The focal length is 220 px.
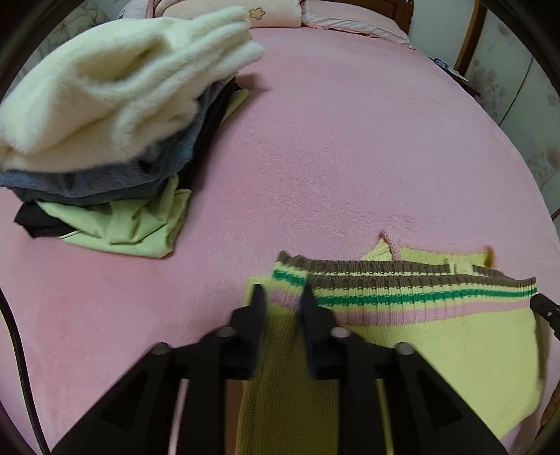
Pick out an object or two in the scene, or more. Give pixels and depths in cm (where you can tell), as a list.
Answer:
- wardrobe [525,88]
- pink bed cover [349,157]: 18.7 cm
- yellow knit sweater [437,349]: 10.5 cm

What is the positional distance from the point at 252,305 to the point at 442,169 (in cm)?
25.4

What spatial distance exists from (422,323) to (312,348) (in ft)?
0.307

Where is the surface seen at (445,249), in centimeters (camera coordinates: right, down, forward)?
(14.1, 1.0, 14.4)

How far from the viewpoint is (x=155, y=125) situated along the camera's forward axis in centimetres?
10.4

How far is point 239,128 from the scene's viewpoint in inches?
7.96

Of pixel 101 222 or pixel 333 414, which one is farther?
pixel 101 222

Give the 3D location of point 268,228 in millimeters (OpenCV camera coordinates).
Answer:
(-7, -7, 152)

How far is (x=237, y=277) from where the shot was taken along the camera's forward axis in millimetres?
136

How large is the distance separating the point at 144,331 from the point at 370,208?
0.623 ft

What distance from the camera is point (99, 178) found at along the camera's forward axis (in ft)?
0.346

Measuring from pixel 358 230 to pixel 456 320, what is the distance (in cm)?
10.8

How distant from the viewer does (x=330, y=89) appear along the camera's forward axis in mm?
258

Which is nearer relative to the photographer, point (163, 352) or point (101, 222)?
point (163, 352)

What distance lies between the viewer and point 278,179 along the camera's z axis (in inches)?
6.76

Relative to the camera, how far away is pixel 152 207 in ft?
0.455

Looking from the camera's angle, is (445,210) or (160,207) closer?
(160,207)

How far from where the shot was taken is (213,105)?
19.1cm
